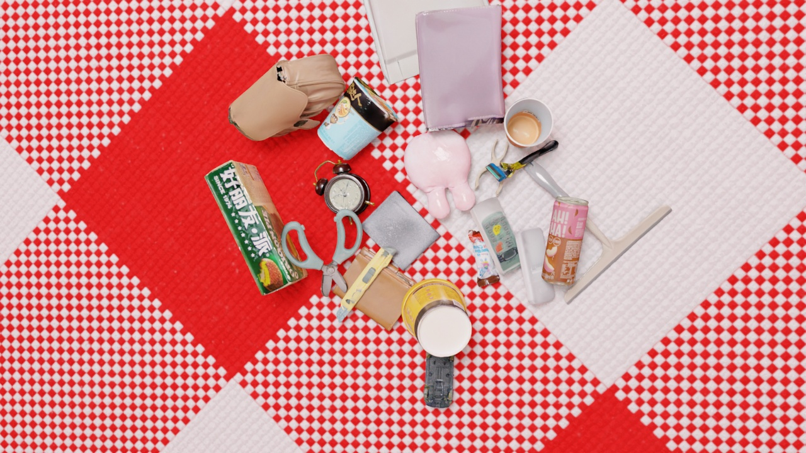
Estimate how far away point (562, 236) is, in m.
0.96
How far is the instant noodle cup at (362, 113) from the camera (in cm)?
103.2
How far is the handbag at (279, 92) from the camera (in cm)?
99.9
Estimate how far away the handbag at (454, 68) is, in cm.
99.1
